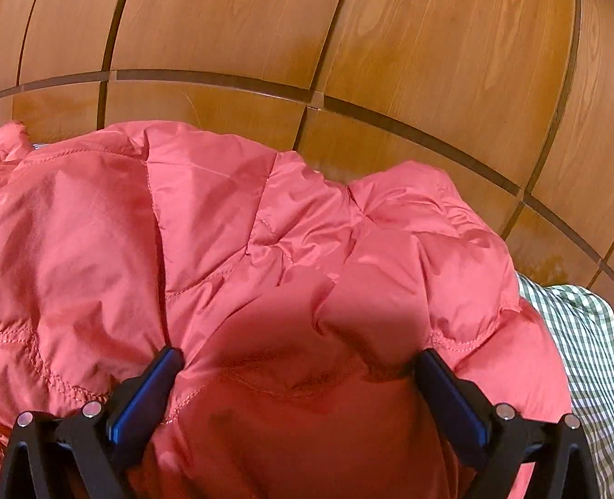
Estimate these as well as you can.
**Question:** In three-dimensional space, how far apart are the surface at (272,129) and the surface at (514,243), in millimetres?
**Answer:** ~511 millimetres

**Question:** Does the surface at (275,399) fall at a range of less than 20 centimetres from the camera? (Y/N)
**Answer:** Y

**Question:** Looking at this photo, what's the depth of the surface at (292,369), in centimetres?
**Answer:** ~10.2 centimetres

